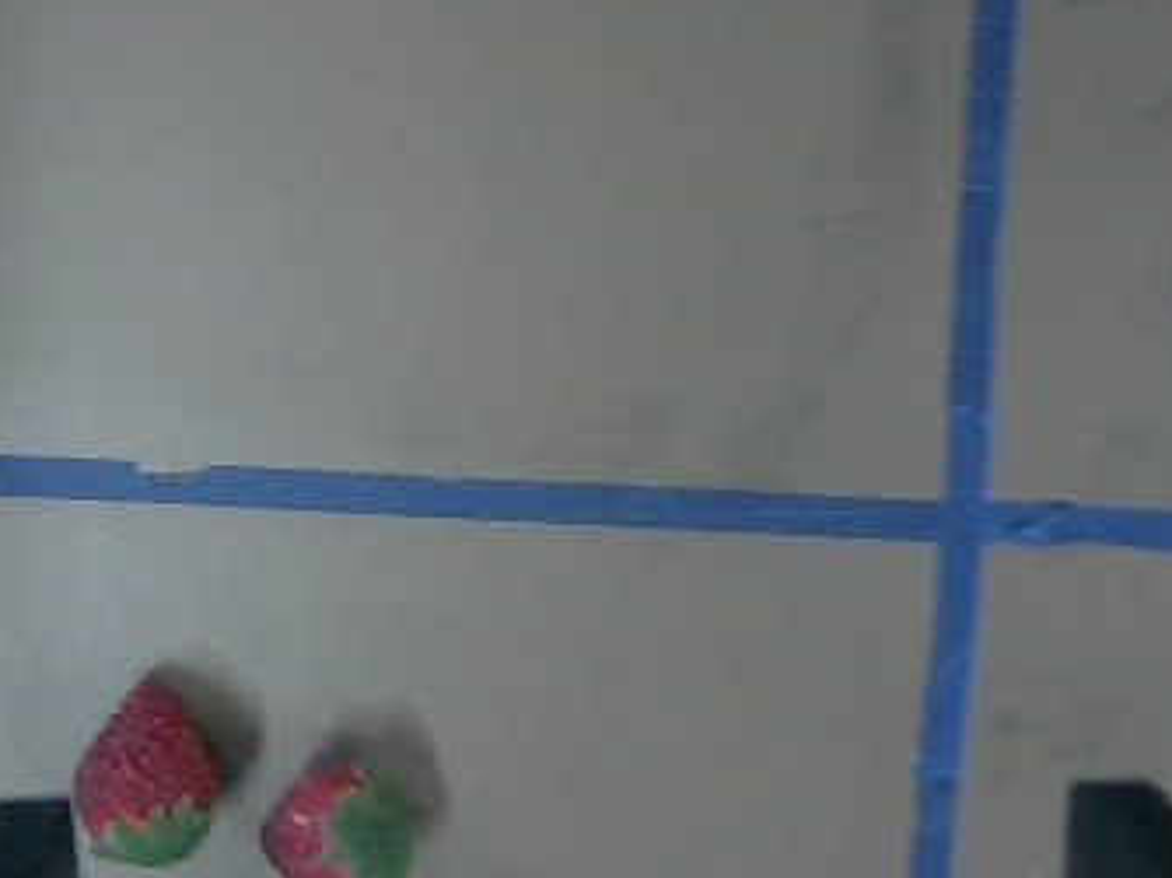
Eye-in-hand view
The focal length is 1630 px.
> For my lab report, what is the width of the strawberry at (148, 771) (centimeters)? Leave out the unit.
3.1
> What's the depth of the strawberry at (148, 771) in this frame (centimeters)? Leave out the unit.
36.1
